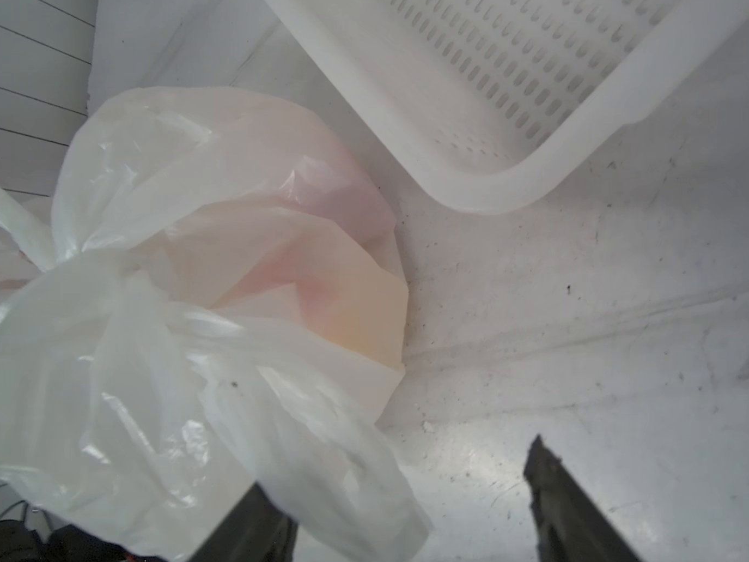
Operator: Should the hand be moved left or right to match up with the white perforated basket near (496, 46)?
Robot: right
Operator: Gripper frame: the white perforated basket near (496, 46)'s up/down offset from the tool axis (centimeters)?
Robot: up: 9.8
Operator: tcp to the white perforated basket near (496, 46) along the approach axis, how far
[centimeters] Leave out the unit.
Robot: 21.6
